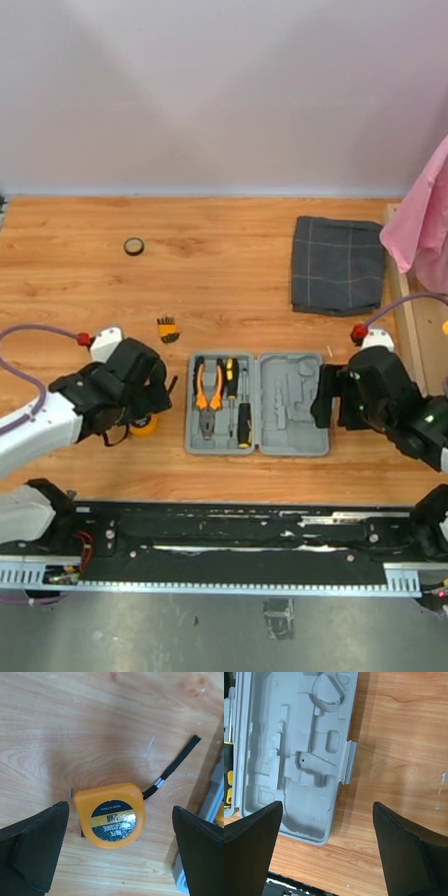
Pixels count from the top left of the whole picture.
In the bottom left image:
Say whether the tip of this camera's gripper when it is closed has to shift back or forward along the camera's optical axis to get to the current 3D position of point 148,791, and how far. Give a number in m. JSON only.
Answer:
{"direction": "forward", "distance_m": 0.027}

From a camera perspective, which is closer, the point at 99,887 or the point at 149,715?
the point at 149,715

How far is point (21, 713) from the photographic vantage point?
147 mm

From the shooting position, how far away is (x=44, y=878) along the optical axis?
4.22 inches

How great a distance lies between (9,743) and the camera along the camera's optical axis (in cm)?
15.2

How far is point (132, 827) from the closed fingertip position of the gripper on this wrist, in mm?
27

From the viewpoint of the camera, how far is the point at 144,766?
6.74 inches

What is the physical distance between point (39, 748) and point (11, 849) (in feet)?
0.330

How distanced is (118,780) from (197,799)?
8.8 centimetres

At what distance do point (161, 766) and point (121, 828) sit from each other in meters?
0.070

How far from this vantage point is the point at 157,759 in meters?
0.171

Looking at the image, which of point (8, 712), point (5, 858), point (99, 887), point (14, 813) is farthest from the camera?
point (99, 887)

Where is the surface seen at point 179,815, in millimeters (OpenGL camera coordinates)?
(48, -23, -128)

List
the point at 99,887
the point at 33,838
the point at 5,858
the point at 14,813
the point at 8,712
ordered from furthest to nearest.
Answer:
the point at 99,887 → the point at 14,813 → the point at 8,712 → the point at 33,838 → the point at 5,858

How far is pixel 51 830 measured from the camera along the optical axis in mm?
117

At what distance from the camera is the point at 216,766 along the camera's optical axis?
18.0cm

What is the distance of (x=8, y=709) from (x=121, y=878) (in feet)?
0.648

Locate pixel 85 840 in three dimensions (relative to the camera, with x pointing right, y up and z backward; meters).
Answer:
(-0.026, -0.057, -0.185)

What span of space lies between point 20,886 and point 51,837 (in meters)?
0.036

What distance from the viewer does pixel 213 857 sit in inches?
3.15

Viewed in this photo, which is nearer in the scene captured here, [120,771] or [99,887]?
[120,771]

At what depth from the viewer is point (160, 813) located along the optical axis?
7.35 inches

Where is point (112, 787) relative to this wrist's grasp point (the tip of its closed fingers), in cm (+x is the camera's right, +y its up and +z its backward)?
(-0.6, 1.7, -1.1)

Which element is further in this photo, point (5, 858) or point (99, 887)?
point (99, 887)

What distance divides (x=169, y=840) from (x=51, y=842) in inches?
5.19

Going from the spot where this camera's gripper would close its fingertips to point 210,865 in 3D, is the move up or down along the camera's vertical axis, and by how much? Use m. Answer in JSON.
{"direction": "down", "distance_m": 0.019}

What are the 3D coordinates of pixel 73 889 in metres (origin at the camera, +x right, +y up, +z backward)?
(-0.043, -0.116, -0.199)
